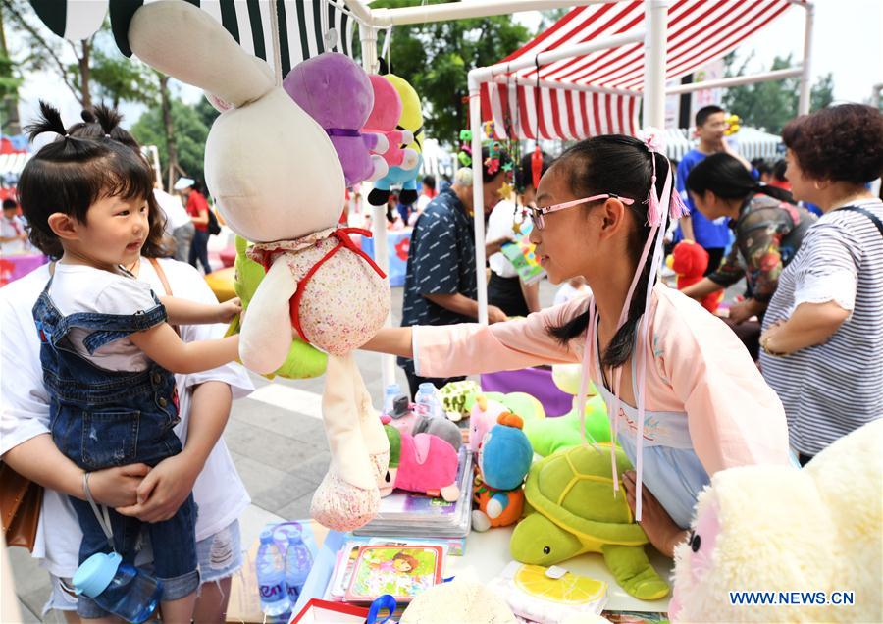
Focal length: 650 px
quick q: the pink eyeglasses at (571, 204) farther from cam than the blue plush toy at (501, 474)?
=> No.
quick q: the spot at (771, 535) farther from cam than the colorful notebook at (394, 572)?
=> No.
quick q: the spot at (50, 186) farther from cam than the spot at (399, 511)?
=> No.
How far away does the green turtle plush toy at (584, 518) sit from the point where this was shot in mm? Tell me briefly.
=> It's 1094mm away.
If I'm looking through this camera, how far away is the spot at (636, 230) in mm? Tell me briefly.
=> It's roughly 1009mm from the lens.
